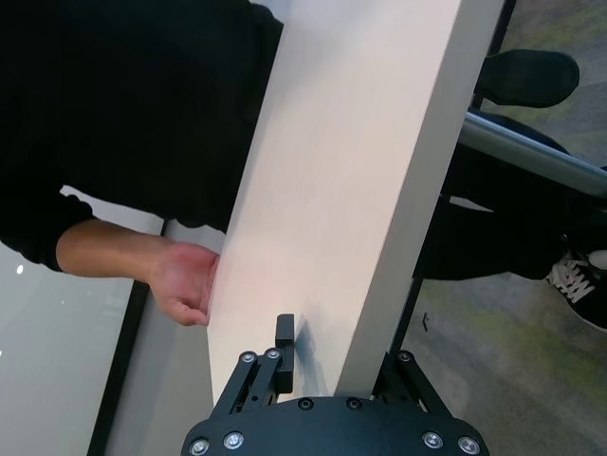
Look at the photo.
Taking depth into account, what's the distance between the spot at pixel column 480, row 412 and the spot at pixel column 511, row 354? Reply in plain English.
As the crow flies, the spot at pixel column 480, row 412 to the spot at pixel column 511, row 354 is 19.7 cm.
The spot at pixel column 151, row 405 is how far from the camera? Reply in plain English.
The spot at pixel column 151, row 405 has a depth from the camera of 132.1 cm.
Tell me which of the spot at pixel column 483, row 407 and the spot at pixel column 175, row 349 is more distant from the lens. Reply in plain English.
Of the spot at pixel column 483, row 407 and the spot at pixel column 175, row 349, the one with the larger depth is the spot at pixel column 175, row 349.
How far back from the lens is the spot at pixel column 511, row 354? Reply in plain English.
From the viewpoint of this photo, the spot at pixel column 511, row 354 is 101.2 cm away.
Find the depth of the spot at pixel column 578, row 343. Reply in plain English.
From the viewpoint of this photo, the spot at pixel column 578, row 343 is 85.4 cm away.
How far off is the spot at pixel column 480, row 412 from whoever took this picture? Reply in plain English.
The distance from the camera to the spot at pixel column 480, row 412 comes out to 105.6 cm.
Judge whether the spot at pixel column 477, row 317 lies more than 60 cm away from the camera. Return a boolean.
True
